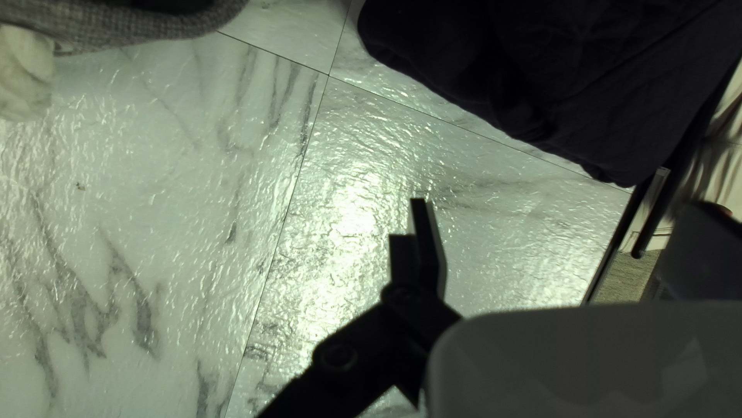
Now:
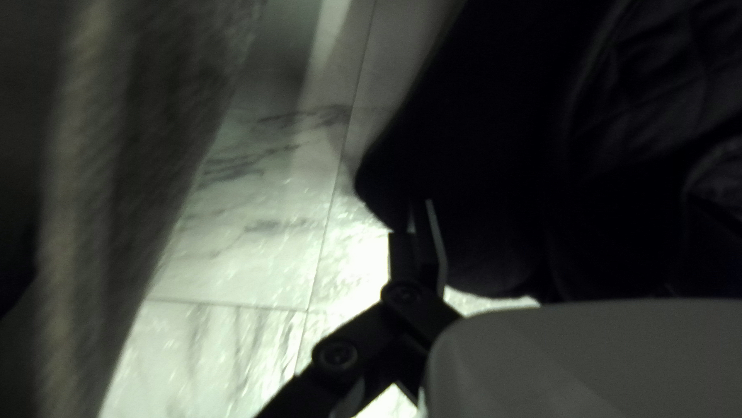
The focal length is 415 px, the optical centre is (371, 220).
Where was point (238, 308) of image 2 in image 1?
[278, 57]
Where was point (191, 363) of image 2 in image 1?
[239, 94]
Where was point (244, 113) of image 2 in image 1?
out of view
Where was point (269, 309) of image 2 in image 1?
[301, 65]
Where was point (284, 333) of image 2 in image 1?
[309, 89]
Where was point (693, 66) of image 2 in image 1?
out of view
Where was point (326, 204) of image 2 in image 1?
out of view
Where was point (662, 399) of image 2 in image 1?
on the gripper
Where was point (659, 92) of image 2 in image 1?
out of view
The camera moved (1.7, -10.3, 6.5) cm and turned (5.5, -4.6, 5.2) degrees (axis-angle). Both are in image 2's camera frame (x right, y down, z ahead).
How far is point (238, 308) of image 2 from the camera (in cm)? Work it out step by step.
Match in image 1: (278, 57)
Lens distortion: small
With the camera's turn undone = (278, 57) rotated by (-5.5, 4.6, -5.2) degrees = (303, 111)
Parallax in y = 111 - 308 = -197 px
Pixels from centre = 111 - 220 = -109 px
Depth = (focal length × move down - pixels from centre × move ahead) / parallax = (415 × (-10.3) - (-109) × 6.5) / (-197) = (-4274.5 - (-708.5)) / (-197) = -3566 / (-197) = 18.1 cm
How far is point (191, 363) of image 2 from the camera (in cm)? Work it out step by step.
Match in image 1: (239, 94)
Lens distortion: small
With the camera's turn undone = (239, 94) rotated by (-5.5, 4.6, -5.2) degrees = (269, 149)
Parallax in y = 149 - 363 = -214 px
Pixels from centre = 149 - 220 = -71 px
Depth = (focal length × move down - pixels from centre × move ahead) / parallax = (415 × (-10.3) - (-71) × 6.5) / (-214) = (-4274.5 - (-461.5)) / (-214) = -3813 / (-214) = 17.8 cm
